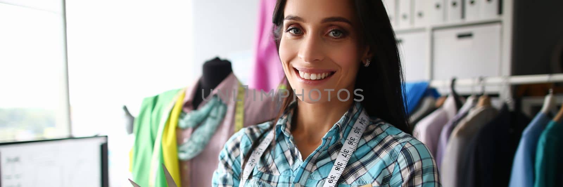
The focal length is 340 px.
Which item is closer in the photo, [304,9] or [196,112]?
[304,9]

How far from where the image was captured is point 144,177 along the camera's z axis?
92 centimetres

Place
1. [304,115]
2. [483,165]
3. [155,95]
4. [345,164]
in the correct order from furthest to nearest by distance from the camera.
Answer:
[483,165]
[155,95]
[304,115]
[345,164]

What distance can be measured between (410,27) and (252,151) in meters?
1.47

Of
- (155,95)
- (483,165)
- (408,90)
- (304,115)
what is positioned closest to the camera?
(304,115)

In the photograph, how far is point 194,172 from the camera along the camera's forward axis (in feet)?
3.28

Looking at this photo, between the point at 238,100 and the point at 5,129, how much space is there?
0.59m

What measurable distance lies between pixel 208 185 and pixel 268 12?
2.86 feet

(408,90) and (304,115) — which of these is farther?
(408,90)

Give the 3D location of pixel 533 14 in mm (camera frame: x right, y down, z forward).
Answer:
(1509, -474, 2008)

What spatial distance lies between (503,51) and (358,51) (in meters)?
1.34

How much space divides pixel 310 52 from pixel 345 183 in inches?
9.2

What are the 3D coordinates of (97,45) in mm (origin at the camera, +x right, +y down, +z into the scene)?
(-370, -97, 676)

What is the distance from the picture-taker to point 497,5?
5.29ft

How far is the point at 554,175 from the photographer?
102 centimetres

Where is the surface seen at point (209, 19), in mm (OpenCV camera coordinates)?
(-279, -288, 1310)

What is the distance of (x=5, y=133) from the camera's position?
22.3 inches

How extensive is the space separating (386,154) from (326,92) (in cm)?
15

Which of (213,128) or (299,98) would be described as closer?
(299,98)

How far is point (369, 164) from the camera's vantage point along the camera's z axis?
58cm

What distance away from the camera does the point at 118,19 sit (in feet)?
2.33

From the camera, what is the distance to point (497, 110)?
1248mm

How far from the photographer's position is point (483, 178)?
1089mm
